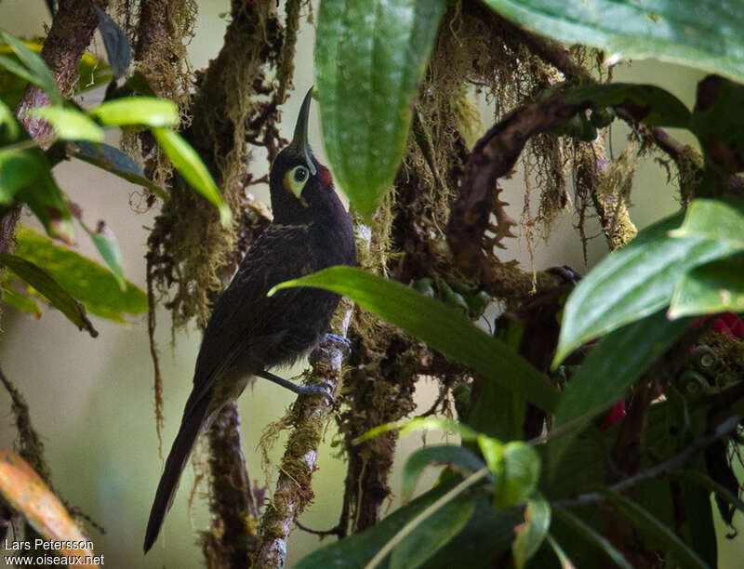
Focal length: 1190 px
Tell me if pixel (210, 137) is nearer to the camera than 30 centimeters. No.
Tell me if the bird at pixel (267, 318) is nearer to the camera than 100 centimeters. Yes.
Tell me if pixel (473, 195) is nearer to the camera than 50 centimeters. Yes.
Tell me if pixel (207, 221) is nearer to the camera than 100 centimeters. Yes.
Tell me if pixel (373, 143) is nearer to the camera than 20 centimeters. No.
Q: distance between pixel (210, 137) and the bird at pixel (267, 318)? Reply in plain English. distance from pixel (210, 137) to the bird at pixel (267, 318) is roughly 0.097 meters
